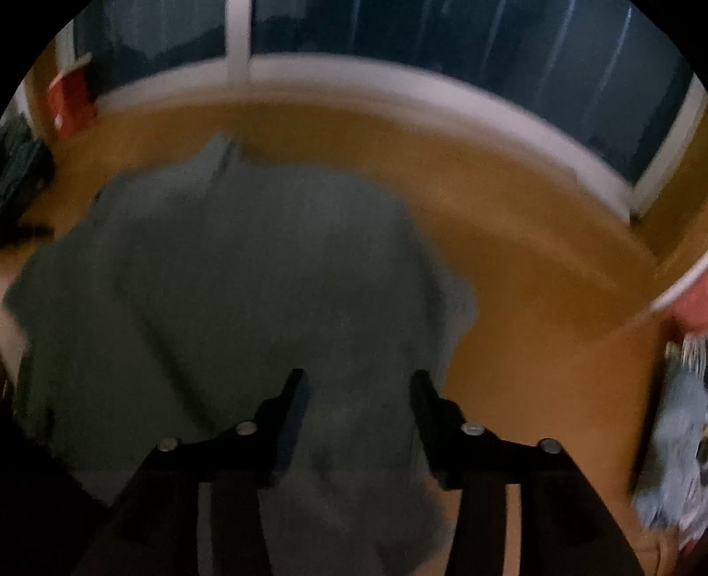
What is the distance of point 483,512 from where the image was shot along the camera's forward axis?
0.045 meters

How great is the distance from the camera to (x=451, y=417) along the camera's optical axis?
8.5cm

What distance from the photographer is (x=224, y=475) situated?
0.056 m

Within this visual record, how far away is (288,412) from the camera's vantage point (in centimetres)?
8.9

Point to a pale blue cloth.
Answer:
[676,443]

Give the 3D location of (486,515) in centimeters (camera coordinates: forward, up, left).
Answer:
(4.4, -5.1, -3.1)

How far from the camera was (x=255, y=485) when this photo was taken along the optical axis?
55mm

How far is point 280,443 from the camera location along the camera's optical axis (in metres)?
0.074

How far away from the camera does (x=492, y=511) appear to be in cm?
4.5

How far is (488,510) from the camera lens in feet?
0.149

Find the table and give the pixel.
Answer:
(530, 248)

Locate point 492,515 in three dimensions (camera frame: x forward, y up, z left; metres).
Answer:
(0.044, -0.052, -0.033)
